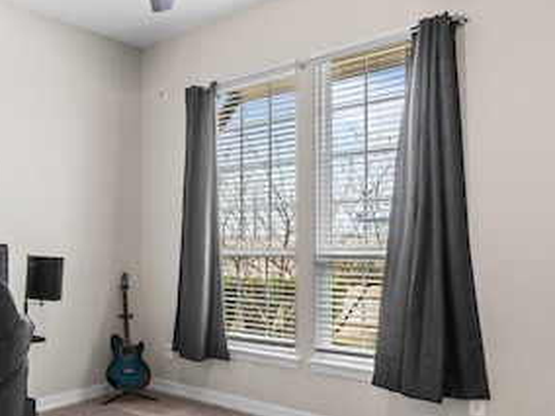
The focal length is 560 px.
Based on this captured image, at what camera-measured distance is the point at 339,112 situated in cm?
392

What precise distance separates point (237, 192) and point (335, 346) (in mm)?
1373

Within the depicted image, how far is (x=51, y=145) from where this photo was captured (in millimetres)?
4135

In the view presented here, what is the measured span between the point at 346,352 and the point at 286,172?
1.32 meters

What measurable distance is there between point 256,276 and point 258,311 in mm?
264

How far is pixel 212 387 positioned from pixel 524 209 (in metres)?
2.51

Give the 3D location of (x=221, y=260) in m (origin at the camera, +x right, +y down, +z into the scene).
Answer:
(-0.45, 0.41, 4.34)

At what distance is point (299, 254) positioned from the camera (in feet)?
13.1

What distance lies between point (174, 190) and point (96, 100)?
980 millimetres

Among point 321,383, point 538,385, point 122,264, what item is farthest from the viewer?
point 122,264

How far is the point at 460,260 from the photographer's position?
328 centimetres

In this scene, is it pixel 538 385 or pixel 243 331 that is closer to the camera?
pixel 538 385

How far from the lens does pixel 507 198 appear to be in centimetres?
327

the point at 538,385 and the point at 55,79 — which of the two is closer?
the point at 538,385

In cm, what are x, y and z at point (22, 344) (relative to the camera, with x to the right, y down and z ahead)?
(-117, 63, 241)

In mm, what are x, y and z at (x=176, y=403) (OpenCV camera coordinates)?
(-793, 1527, 4259)

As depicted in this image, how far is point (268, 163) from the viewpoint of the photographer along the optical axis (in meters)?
4.23

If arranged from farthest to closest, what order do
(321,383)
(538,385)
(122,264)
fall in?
(122,264)
(321,383)
(538,385)

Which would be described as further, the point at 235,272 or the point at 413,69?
the point at 235,272

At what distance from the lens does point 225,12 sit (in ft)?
14.3

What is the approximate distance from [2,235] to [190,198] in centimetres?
143

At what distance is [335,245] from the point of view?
12.7 feet

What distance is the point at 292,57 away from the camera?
4.09m
